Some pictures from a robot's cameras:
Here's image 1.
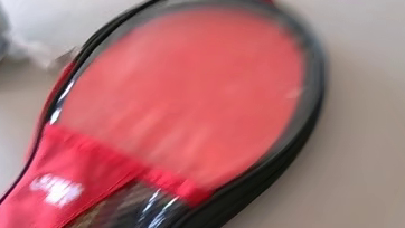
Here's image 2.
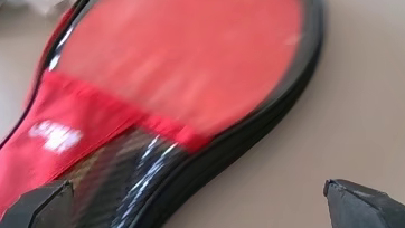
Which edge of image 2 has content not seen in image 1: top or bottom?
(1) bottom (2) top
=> (1)
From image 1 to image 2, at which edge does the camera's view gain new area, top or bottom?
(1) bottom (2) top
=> (1)
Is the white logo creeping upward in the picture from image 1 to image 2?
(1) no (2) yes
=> (2)
